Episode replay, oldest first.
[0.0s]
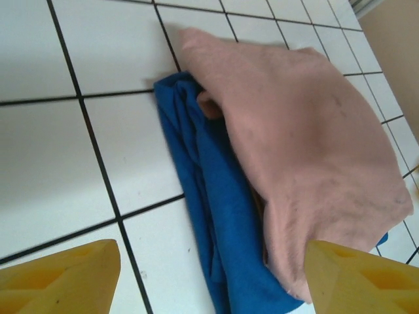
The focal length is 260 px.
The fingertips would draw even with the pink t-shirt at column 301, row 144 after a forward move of 15.6 centimetres.
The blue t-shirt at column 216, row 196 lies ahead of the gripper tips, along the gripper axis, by 10.2 centimetres.
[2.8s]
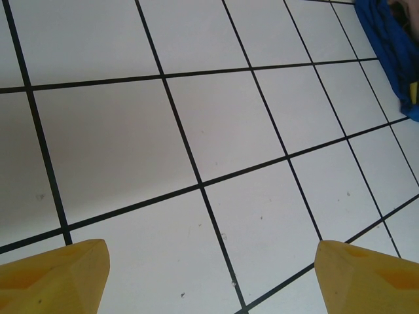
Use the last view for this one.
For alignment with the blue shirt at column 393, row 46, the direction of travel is right.
